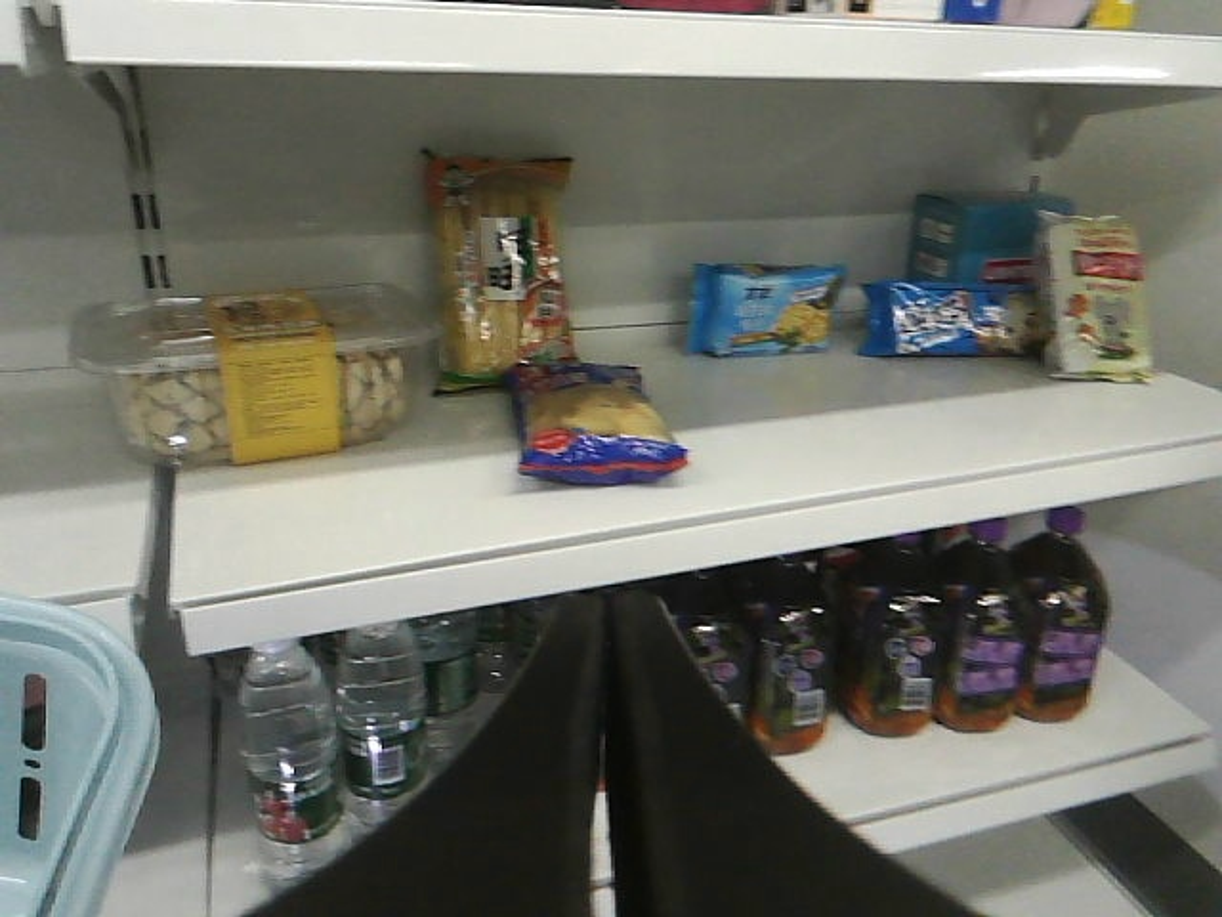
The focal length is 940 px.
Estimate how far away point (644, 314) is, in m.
0.97
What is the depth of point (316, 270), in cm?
83.5
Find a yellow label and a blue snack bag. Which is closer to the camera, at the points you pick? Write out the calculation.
Yellow label: at (273, 335), depth: about 63.9 cm
Blue snack bag: at (753, 310), depth: about 91.7 cm
Depths: 63.9 < 91.7
Answer: yellow label
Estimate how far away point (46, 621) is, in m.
0.37
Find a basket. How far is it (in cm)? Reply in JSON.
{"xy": [79, 711], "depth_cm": 36.9}
